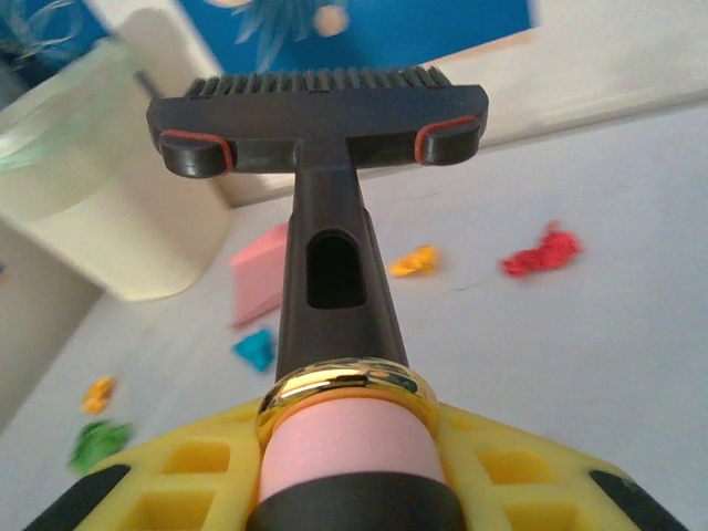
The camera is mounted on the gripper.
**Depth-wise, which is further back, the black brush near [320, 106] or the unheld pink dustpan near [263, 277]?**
The unheld pink dustpan.

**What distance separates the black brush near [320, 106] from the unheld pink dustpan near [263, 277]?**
About 445 mm.

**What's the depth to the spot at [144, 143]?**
About 582 mm.

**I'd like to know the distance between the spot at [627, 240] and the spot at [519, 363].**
About 162 mm.

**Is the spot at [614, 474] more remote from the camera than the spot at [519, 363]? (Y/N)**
N.

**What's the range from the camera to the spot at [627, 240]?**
About 406 mm.

